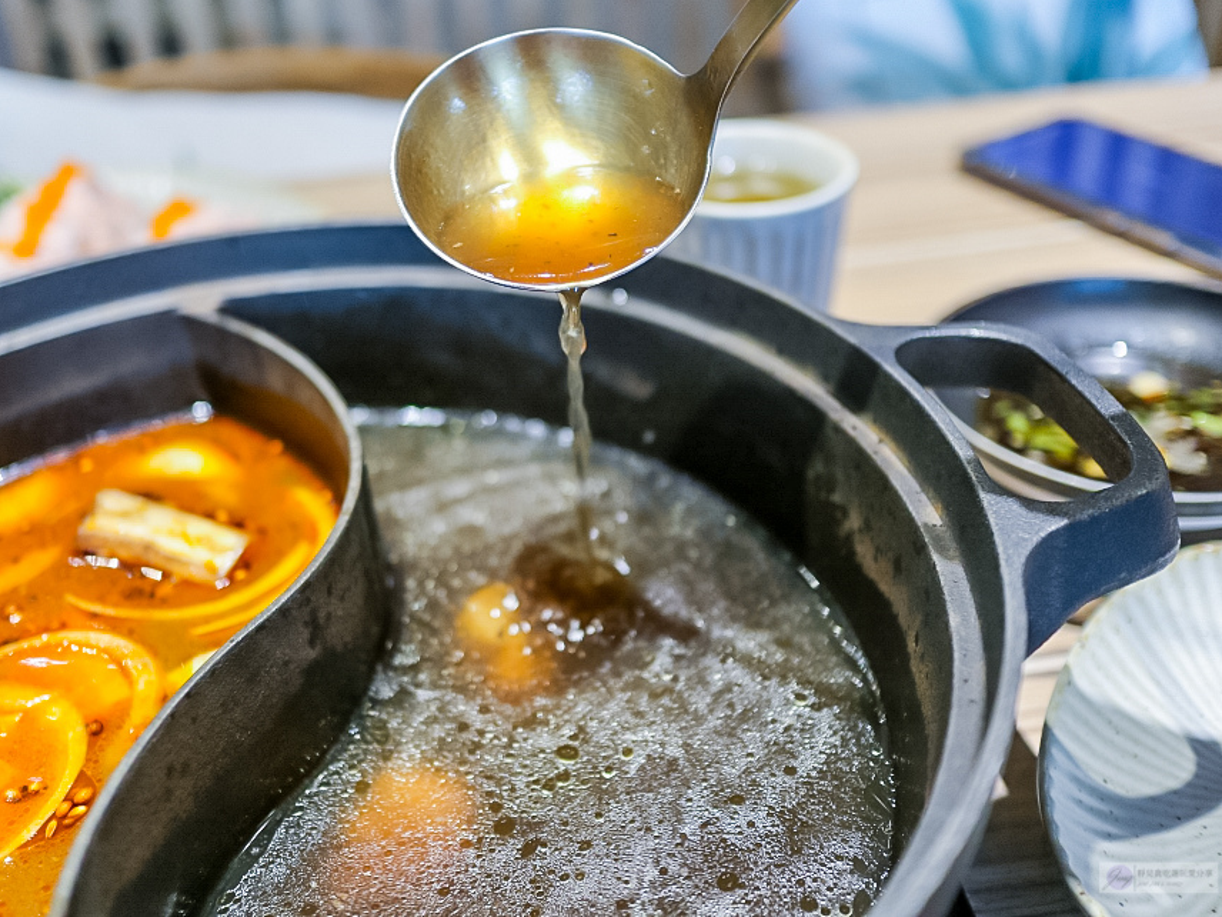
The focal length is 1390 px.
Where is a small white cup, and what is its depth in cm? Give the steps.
Location: (775, 223)
Endpoints: (760, 282), (797, 124)
Apparent size = sqrt((797 - 760)^2 + (282 - 124)^2) = 162 px
Physical size ≈ 6.7 cm
Depth = focal length * physical size / apparent size = 1390 * 6.7 / 162 = 57.5 cm
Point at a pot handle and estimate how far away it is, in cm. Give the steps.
Location: (1049, 529)
Endpoints: (950, 326), (1134, 580)
Apparent size = sqrt((1134 - 950)^2 + (580 - 326)^2) = 314 px
Physical size ≈ 8.3 cm
Depth = focal length * physical size / apparent size = 1390 * 8.3 / 314 = 36.7 cm
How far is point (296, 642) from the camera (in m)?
0.414
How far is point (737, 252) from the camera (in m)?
0.571
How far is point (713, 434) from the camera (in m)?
0.509
